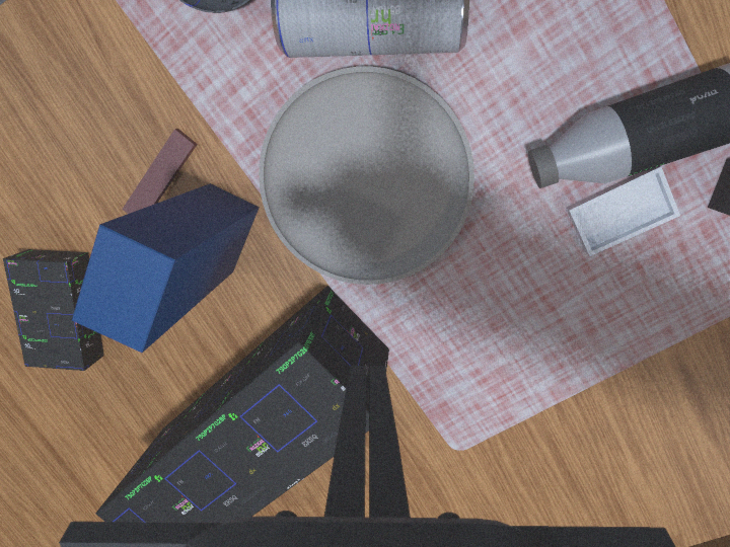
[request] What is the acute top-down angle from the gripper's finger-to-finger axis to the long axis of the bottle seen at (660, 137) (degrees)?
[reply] 21
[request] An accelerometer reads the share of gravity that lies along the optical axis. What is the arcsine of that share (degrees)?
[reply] 71
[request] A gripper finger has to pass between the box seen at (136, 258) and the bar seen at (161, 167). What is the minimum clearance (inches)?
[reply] 1.1
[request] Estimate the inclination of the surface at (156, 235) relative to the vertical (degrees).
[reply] 0
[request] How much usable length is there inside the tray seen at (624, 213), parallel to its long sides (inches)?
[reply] 2.6
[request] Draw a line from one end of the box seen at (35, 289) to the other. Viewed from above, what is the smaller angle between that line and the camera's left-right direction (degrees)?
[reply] 89
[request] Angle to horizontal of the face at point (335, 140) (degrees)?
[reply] 0
